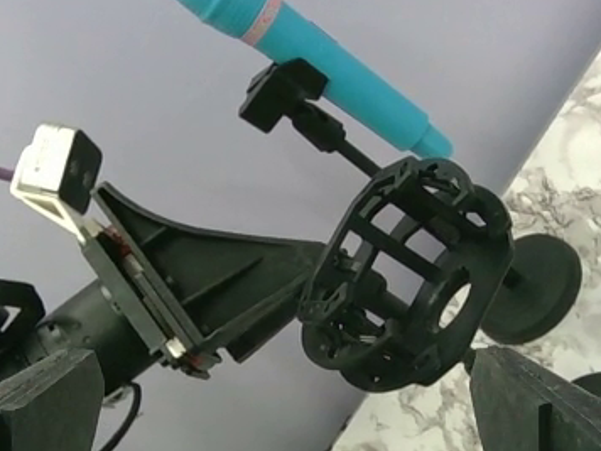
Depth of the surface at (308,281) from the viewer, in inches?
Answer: ~12.0 in
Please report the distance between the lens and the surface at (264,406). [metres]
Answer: ~0.718 m
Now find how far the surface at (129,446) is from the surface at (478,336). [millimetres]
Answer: ~372 mm
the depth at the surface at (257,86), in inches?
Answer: ~18.6 in
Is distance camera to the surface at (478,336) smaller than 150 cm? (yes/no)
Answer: yes
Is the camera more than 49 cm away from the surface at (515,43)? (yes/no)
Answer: yes
